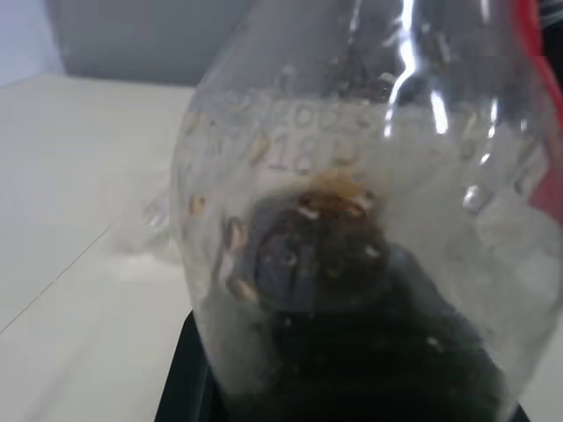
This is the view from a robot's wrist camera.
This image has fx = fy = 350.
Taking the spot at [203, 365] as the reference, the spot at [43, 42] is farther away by 56.5 cm.
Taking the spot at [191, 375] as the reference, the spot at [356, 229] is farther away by 7.6 cm.
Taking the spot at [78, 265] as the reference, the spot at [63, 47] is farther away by 42.0 cm.
